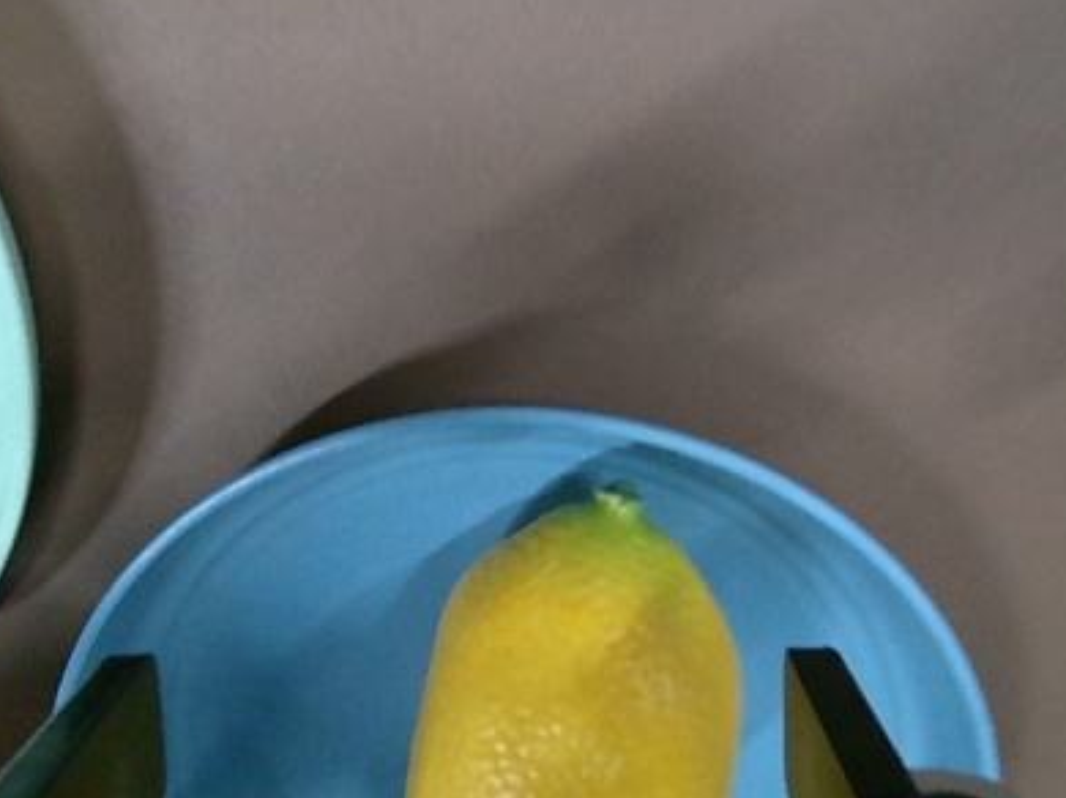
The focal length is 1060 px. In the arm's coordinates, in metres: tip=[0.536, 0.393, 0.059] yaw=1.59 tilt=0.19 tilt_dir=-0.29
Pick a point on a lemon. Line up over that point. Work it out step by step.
Lemon: pixel (580, 728)
Spot straight below the gripper: (504, 494)
Offset right in the picture ≈ 0.017 m
Offset up in the picture ≈ -0.020 m
Picture right, in the arm's axes = (cos(yaw), sin(yaw)) = (cos(1.59), sin(1.59)) = (-0.019, 1.000)
Picture up, in the arm's axes = (-sin(yaw), cos(yaw)) = (-1.000, -0.019)
Move = offset right × picture right + offset up × picture up = 0.017 × (-0.019, 1.000) + (-0.020) × (-1.000, -0.019) = (0.020, 0.017) m
Target = tip + move = (0.536, 0.393) + (0.020, 0.017) = (0.556, 0.410) m
Distance to move = √(0.020² + 0.017²) = 0.026 m
Already lined up (within 0.02 m)? 0.026 ≥ 0.02, so no
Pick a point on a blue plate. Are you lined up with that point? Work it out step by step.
Blue plate: pixel (280, 618)
Spot straight below the gripper: (504, 494)
Offset right in the picture ≈ -0.051 m
Offset up in the picture ≈ -0.034 m
Picture right, in the arm's axes = (cos(yaw), sin(yaw)) = (cos(1.59), sin(1.59)) = (-0.019, 1.000)
Picture up, in the arm's axes = (-sin(yaw), cos(yaw)) = (-1.000, -0.019)
Move = offset right × picture right + offset up × picture up = -0.051 × (-0.019, 1.000) + (-0.034) × (-1.000, -0.019) = (0.035, -0.050) m
Target = tip + move = (0.536, 0.393) + (0.035, -0.050) = (0.571, 0.343) m
Distance to move = √(0.035² + (-0.050)²) = 0.061 m
Lined up (within 0.02 m)? 0.061 ≥ 0.02, so no
